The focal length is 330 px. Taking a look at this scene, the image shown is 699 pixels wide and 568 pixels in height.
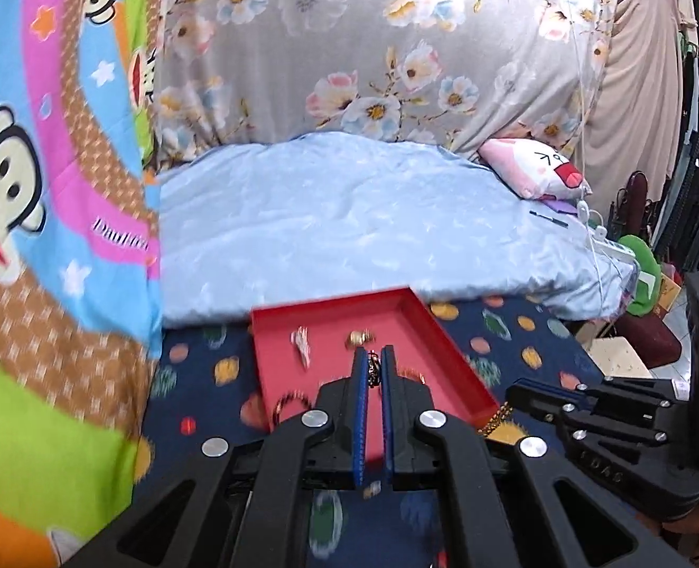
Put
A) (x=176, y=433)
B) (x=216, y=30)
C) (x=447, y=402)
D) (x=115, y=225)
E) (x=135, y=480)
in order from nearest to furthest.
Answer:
(x=135, y=480) < (x=176, y=433) < (x=447, y=402) < (x=115, y=225) < (x=216, y=30)

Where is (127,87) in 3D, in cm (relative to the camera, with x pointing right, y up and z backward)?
(-52.4, 43.8, -51.3)

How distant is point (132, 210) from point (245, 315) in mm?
322

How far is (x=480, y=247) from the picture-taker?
2.132ft

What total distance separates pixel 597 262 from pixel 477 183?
52.1cm

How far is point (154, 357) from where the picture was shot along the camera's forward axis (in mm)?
394

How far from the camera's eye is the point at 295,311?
44.9 cm

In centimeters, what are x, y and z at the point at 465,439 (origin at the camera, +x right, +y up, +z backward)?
(2.8, -3.8, -6.9)

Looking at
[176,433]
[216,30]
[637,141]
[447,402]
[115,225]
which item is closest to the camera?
[176,433]

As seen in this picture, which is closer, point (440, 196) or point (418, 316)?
point (418, 316)

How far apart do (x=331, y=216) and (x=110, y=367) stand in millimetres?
521

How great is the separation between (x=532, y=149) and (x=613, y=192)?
505 millimetres

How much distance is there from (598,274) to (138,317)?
36.94 inches

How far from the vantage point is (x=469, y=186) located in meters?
1.005

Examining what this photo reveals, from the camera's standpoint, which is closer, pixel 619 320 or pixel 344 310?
pixel 344 310

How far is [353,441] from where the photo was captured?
7.6 cm

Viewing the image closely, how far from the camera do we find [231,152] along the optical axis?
0.969m

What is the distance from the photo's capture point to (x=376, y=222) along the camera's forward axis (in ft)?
2.270

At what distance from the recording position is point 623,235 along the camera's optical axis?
1022 millimetres

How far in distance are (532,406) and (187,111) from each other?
119.1cm

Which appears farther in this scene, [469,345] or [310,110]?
[310,110]

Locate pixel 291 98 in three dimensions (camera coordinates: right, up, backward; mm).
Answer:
(-209, 628, -970)

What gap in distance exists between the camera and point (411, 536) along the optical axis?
0.789 feet
